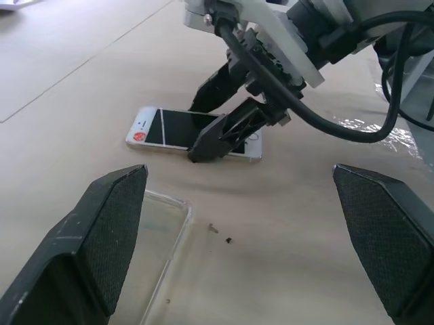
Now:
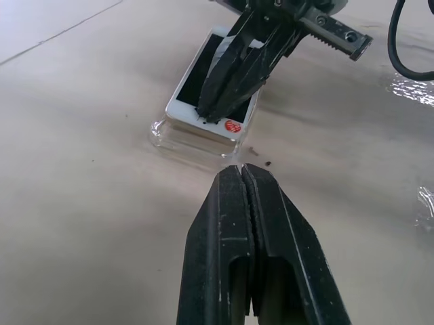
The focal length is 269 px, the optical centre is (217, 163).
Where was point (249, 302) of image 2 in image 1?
on the gripper
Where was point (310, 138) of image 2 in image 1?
[280, 213]
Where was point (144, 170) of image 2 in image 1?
hidden
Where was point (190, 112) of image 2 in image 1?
moved
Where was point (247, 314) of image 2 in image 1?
on the gripper
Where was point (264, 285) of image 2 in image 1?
on the gripper
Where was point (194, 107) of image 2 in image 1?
moved
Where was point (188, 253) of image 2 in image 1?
on the gripper
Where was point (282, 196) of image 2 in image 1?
on the gripper
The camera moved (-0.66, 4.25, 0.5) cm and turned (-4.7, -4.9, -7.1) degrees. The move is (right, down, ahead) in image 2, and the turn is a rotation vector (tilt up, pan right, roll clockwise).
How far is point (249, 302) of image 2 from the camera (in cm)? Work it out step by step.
Same point in image 1: it moves with the camera, so can't triangulate
Depth ≈ 6.4 cm
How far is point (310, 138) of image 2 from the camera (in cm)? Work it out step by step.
Same point in image 1: (280, 213)
Lens distortion: small
Corrected for the turn = (280, 213) rotated by (4.7, 4.9, 7.1) degrees = (298, 200)
Disparity in y = 200 - 138 = 62 px
Pixels from centre = 200 - 163 = 37 px
Depth = (focal length * move down - pixels from centre * move ahead) / disparity = (269 * 4.25 - 37 * 0.5) / 62 = (1143.25 - 18.5) / 62 = 1124.75 / 62 = 18.1 cm
